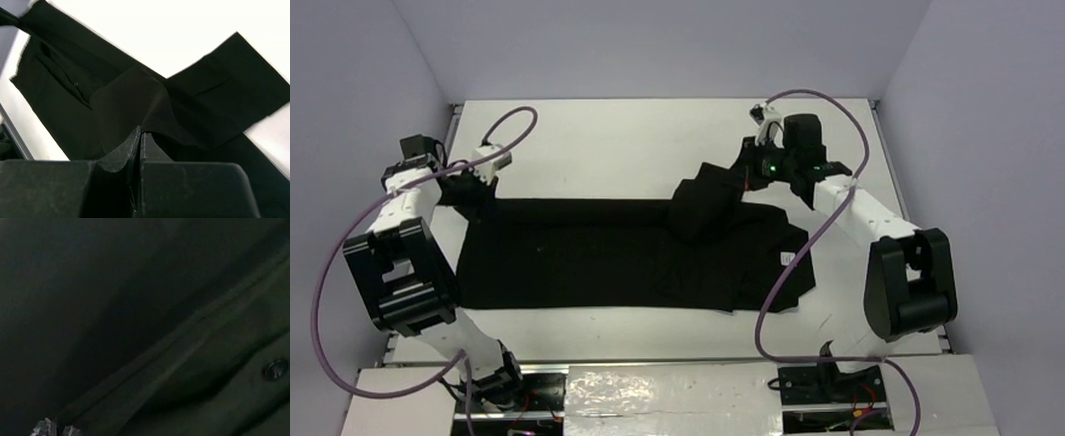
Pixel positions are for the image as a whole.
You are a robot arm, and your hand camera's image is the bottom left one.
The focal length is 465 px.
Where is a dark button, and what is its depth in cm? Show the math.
Pixel: (275, 368)
Endpoints: (263, 378), (288, 361)
Size in pixels = √((288 - 263)² + (378 - 361)²) = 30 px
True size ≈ 1.4 cm
Depth = focal length × true size / size in pixels = 465 × 1.4 / 30 = 21.7 cm
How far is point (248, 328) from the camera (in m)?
0.211
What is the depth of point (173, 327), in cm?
20.4
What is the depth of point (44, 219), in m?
0.197
